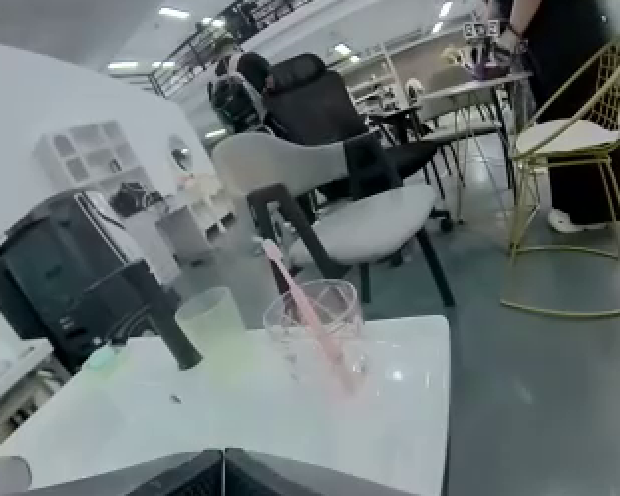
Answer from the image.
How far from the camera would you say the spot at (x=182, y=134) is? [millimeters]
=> 4124 millimeters
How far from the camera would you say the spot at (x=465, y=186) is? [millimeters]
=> 2084 millimeters
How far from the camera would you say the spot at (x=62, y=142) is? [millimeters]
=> 2212 millimeters
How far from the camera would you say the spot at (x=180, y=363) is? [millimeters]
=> 392 millimeters
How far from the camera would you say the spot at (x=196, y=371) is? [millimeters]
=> 382 millimeters
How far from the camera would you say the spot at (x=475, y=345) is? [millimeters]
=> 857 millimeters
